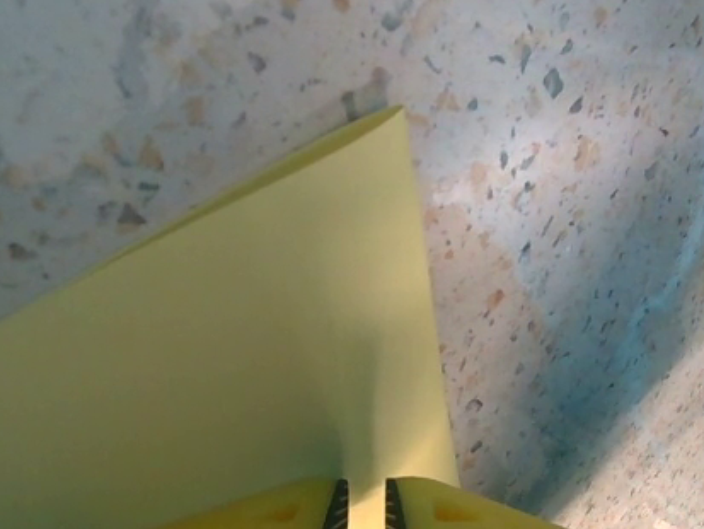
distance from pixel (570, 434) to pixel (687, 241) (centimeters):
4.9
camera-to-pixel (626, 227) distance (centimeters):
12.1
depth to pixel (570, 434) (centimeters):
14.0
